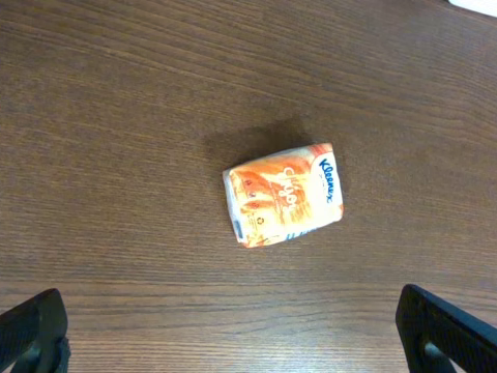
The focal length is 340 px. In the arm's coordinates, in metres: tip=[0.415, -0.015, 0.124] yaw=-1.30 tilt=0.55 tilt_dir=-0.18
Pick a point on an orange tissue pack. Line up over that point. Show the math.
Orange tissue pack: at (285, 198)
Where the gripper would land: (179, 243)
Offset right in the image ~ 0.064 m
Offset up in the image ~ 0.030 m
Image right, in the arm's axes = (cos(yaw), sin(yaw)) = (cos(-1.30), sin(-1.30)) = (0.267, -0.964)
Image up, in the arm's axes = (-sin(yaw), cos(yaw)) = (0.964, 0.267)
Move = offset right * image right + offset up * image up = 0.064 * (0.267, -0.964) + 0.030 * (0.964, 0.267) = (0.046, -0.054) m
New position = tip + move = (0.415, -0.015) + (0.046, -0.054) = (0.461, -0.069) m
Length of the move = sqrt(0.046**2 + (-0.054)**2) = 0.071 m
Lined up before the move (within 0.02 m)? 0.071 >= 0.02, so no
